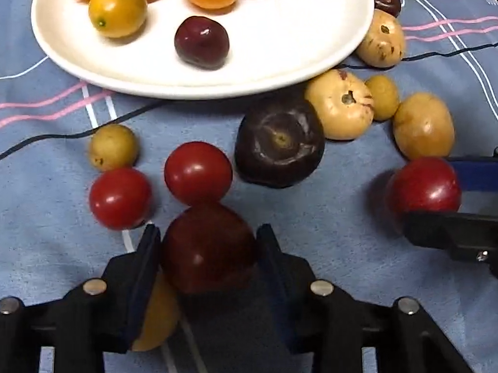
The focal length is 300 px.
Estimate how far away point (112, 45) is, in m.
0.181
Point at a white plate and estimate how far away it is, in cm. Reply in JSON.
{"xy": [289, 37], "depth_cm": 18.4}
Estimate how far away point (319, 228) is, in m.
0.145
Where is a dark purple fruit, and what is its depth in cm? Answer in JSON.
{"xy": [200, 37], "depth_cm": 15.2}
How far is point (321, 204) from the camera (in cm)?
15.0
